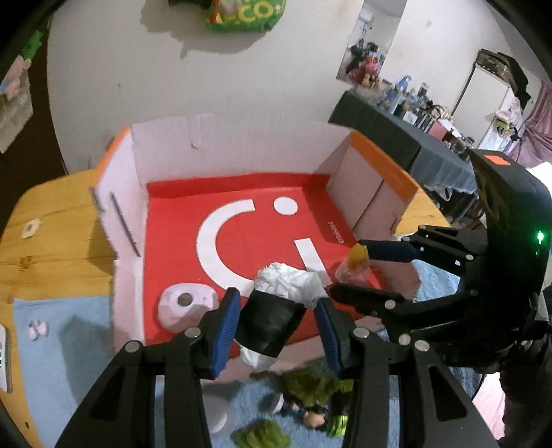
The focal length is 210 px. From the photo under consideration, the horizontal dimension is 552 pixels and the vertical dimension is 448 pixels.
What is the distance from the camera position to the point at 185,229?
0.22m

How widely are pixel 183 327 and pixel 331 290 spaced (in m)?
0.11

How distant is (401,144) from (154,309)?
3.306 feet

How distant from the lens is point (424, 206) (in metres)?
0.40

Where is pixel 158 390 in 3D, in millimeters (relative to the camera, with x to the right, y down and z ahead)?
(-98, 125, 121)

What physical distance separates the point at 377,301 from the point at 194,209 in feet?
0.72

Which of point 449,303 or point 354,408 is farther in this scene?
point 449,303

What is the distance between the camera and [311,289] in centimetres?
11.8

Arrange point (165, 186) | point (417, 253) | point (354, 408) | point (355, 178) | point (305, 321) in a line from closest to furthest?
1. point (354, 408)
2. point (417, 253)
3. point (305, 321)
4. point (165, 186)
5. point (355, 178)

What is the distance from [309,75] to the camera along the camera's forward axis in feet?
3.03

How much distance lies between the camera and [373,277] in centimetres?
22.7

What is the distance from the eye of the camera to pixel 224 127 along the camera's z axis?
8.07 inches

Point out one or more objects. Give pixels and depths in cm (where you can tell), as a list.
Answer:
- black roll (272, 321): 10.7 cm
- light blue towel (69, 331)
- wooden table (51, 221)
- open box (165, 155): 20.1 cm

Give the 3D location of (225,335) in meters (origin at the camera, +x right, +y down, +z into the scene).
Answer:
(-0.022, 0.042, 0.084)

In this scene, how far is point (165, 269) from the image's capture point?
0.621ft

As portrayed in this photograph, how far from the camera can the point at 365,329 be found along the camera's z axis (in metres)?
0.08

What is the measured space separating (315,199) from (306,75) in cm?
107.3

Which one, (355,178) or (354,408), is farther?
(355,178)
